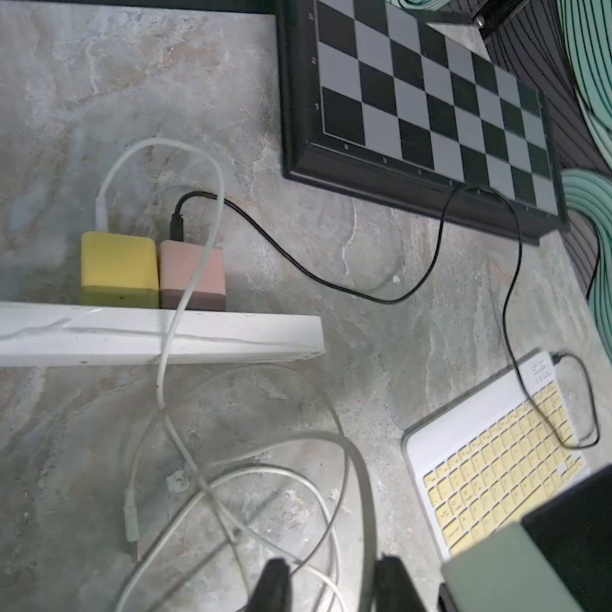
Which direction in the picture, right or left, would the pink charger block @ (x=178, y=259) travel if it were pushed directly toward the gripper? Return JSON. -> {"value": "right"}
If the goal is to get the pink charger block @ (x=178, y=259) farther from the photo's vertical midline, should I tap its right or left side? Return JSON. -> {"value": "right"}
With x growing to the right, is centre_x minus the yellow charger block @ (x=118, y=259)'s x less than zero? Return JSON. -> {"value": "no"}
